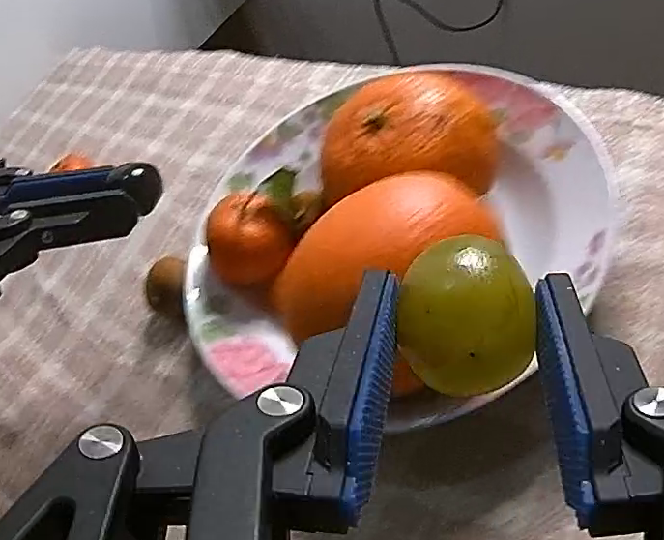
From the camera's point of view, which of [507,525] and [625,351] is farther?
[507,525]

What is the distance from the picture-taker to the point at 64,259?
358mm

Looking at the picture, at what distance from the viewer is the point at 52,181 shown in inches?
9.29

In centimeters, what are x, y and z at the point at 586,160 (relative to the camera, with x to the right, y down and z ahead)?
(9.8, -4.1, 21.3)

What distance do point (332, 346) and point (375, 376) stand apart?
10mm

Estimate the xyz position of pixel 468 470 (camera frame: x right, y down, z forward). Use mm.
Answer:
(44, 73, 200)

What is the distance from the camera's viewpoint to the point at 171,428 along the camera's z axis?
0.844ft

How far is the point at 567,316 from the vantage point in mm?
102

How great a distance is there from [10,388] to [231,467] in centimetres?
29.2

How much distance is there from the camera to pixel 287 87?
0.371 metres

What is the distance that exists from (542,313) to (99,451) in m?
0.082

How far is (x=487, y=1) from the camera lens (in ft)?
1.890

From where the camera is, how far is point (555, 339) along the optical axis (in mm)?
97

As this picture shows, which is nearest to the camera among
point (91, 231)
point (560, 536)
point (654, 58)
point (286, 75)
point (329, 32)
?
point (560, 536)

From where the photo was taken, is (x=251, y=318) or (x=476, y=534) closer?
(x=476, y=534)

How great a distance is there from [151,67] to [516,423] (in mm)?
398

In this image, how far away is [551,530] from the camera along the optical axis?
0.581ft

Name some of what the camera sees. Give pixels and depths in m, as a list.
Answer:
- green fruit (468, 314): 0.115 m
